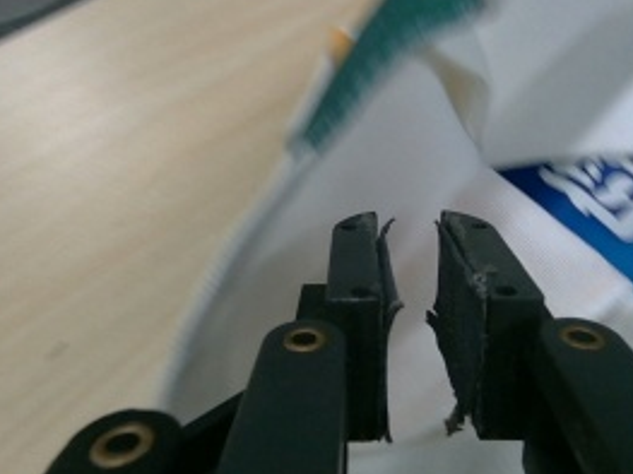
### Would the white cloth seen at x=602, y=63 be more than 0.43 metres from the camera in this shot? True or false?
false

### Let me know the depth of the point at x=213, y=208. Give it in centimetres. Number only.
26.2

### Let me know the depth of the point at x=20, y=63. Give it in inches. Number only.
12.8

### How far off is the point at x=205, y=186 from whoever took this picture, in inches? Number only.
10.6

